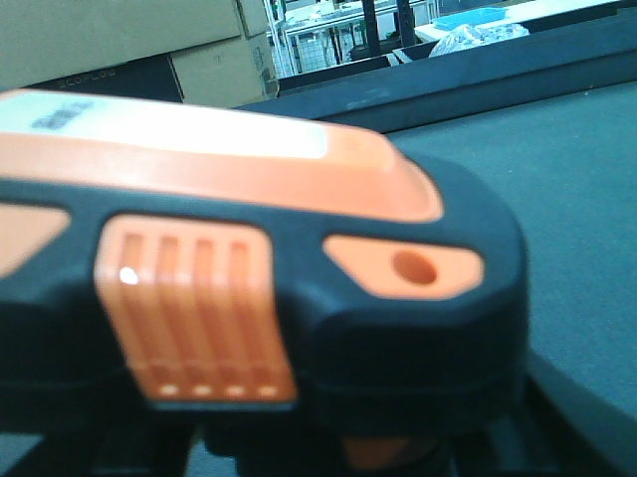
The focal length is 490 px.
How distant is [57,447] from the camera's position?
0.08 m

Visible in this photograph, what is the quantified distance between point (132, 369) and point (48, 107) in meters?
0.05

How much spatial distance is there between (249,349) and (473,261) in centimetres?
3.0

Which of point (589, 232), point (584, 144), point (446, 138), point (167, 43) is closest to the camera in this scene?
point (589, 232)

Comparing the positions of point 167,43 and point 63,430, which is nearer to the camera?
point 63,430

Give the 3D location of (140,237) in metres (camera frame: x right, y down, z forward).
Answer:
(-0.021, 0.002, 0.060)

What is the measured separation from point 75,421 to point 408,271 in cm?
4.6

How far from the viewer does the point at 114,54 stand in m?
0.68

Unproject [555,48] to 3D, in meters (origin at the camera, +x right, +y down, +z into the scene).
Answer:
(0.299, -0.220, 0.621)

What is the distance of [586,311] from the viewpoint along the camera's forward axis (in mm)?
290

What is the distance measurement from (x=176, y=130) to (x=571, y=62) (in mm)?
676

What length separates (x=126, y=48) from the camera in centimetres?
67.9

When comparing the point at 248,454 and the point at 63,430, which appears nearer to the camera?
the point at 63,430

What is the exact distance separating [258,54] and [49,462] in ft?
2.37

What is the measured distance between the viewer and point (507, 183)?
47.0cm

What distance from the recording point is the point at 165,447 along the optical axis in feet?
0.28

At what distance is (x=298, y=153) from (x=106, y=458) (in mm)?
57

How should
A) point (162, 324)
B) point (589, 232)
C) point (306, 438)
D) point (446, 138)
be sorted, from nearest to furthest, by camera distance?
point (162, 324)
point (306, 438)
point (589, 232)
point (446, 138)

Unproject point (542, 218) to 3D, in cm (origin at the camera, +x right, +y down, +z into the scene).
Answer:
(18.1, -0.4, 39.7)

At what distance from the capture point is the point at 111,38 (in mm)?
673

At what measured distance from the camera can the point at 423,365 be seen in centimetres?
5.8

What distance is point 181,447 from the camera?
3.53 inches

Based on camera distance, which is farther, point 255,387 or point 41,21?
point 41,21
